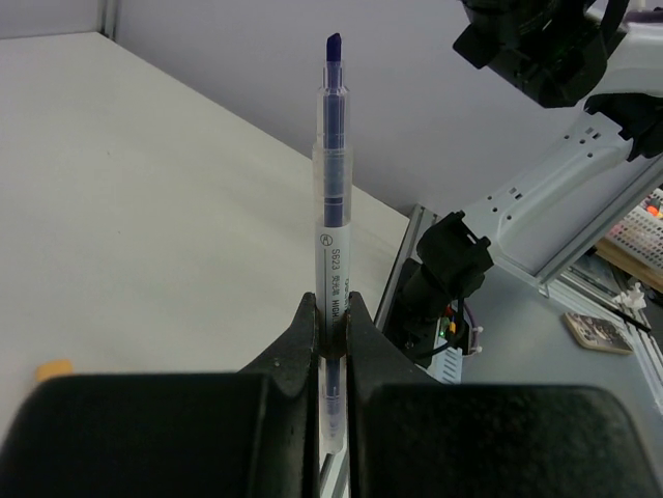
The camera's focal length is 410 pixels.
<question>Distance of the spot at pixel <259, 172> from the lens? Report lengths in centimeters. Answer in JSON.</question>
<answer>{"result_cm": 67.2}</answer>
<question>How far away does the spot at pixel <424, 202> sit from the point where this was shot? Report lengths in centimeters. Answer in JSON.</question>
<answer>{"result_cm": 83.7}</answer>
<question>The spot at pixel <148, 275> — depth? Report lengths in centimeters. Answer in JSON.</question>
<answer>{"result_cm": 43.4}</answer>
